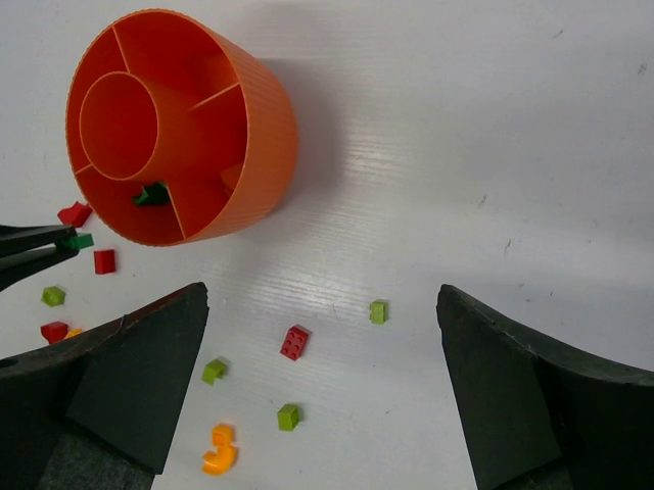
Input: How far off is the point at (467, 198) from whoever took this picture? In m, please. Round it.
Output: 0.29 m
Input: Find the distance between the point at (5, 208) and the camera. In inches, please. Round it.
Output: 18 in
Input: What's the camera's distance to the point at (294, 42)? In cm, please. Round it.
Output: 31 cm
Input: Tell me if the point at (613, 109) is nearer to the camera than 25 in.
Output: yes
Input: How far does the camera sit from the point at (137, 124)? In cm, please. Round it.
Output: 28 cm
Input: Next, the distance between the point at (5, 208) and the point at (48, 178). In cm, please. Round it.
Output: 8 cm
